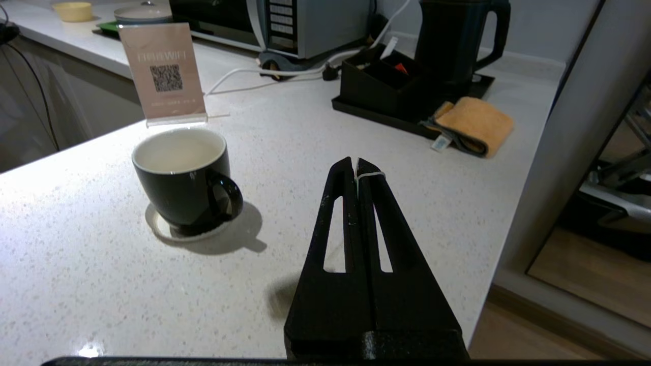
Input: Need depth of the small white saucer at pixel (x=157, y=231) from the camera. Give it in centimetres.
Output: 37.2 cm.
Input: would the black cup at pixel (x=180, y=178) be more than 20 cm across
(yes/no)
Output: No.
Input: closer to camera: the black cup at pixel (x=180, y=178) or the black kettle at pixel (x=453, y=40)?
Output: The black cup.
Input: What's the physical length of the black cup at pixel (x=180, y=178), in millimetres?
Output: 118 mm.
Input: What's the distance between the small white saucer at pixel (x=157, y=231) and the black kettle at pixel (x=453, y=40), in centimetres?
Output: 62.2 cm.
